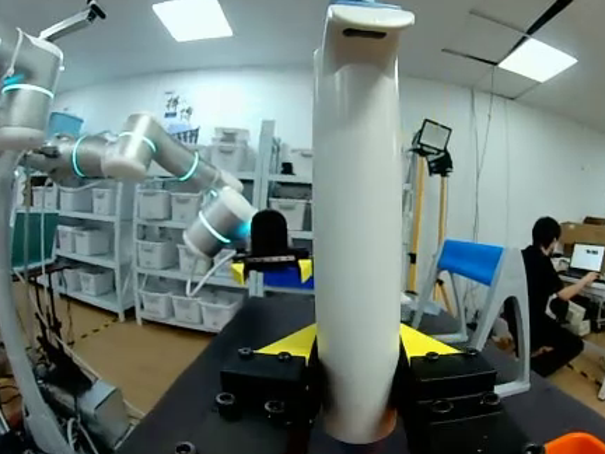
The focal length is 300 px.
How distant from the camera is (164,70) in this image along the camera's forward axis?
2.86 meters

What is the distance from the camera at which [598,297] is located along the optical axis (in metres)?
1.86

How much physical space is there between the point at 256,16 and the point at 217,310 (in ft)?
7.79

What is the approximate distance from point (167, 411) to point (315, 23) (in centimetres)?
254.5

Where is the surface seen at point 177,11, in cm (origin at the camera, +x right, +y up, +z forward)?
(-112.4, 168.7, 177.6)

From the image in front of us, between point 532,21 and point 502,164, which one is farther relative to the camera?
point 502,164

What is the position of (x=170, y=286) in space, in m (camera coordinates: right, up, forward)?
(-1.324, -0.575, 2.676)

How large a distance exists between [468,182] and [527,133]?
3.582ft

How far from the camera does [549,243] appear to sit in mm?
1412

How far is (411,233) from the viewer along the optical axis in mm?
2123

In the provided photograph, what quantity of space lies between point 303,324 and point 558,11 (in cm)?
241.6

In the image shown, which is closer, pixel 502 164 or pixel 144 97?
pixel 502 164

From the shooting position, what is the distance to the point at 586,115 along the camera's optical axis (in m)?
2.25

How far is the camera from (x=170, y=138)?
31.70 inches

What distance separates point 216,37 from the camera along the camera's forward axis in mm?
2259

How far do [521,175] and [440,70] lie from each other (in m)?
1.48

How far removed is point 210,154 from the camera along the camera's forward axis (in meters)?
2.37

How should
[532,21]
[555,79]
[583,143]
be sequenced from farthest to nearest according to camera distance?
[583,143] → [555,79] → [532,21]

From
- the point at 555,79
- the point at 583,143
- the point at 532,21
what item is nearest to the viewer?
the point at 532,21

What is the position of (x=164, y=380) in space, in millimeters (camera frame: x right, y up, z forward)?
(-939, -969, 1583)

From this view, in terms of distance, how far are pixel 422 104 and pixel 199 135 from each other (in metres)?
2.31

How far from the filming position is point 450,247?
603 millimetres

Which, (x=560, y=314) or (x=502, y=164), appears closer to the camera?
(x=560, y=314)
